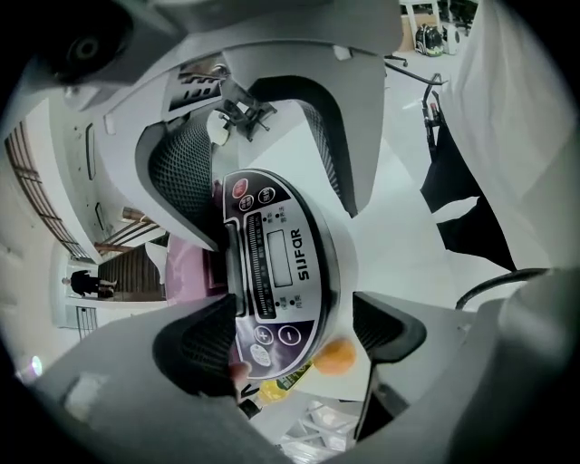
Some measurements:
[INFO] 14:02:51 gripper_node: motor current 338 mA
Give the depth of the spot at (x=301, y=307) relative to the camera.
8.3 centimetres

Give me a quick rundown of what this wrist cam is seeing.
A gripper's black-padded fingers surround an appliance with an oval control panel, which has buttons and a small display. A round orange object and something yellow sit near the panel's lower end, with a pink surface to its left. The background is a bright indoor space with white surfaces, and a person in dark clothes is visible far off at the left.

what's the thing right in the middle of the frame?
An appliance control panel

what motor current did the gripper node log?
The gripper node logged a motor current of 338 mA.

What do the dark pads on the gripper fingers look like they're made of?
They look like textured black rubber or a similar soft plastic.

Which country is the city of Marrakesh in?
Morocco

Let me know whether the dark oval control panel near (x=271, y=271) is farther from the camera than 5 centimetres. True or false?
true

